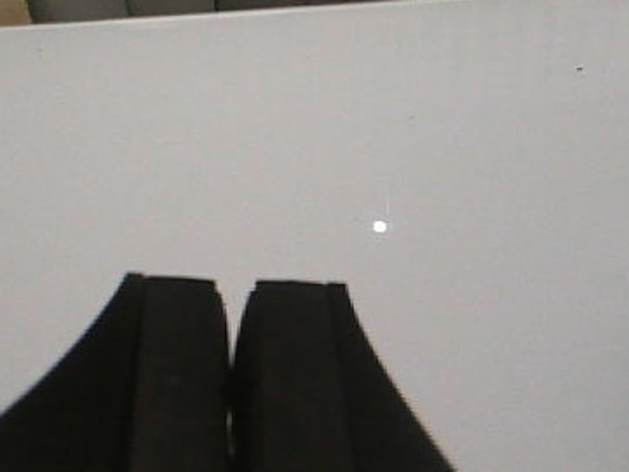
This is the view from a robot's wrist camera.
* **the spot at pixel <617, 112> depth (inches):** 26.4
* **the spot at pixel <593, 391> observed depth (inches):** 17.5
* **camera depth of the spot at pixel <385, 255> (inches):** 21.0
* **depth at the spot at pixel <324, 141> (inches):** 25.4
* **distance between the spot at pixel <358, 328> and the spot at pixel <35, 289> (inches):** 17.4
